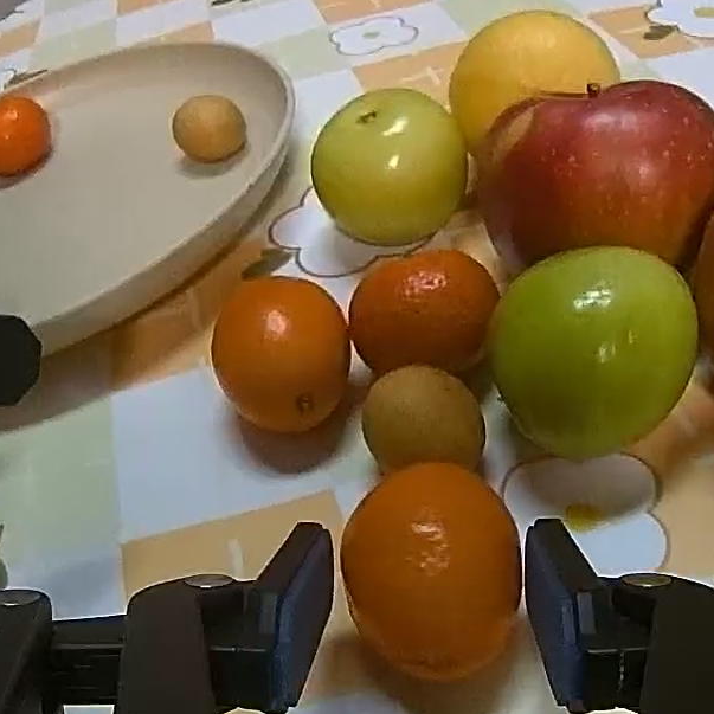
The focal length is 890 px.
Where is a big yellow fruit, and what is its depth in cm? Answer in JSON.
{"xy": [531, 53], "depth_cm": 25.1}
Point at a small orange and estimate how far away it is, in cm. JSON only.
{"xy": [432, 551], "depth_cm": 13.2}
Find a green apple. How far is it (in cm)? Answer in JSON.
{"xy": [597, 332], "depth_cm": 17.9}
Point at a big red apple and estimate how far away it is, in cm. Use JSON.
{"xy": [630, 166], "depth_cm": 19.8}
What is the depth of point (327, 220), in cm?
29.1
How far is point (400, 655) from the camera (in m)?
0.133
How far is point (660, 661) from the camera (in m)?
0.079
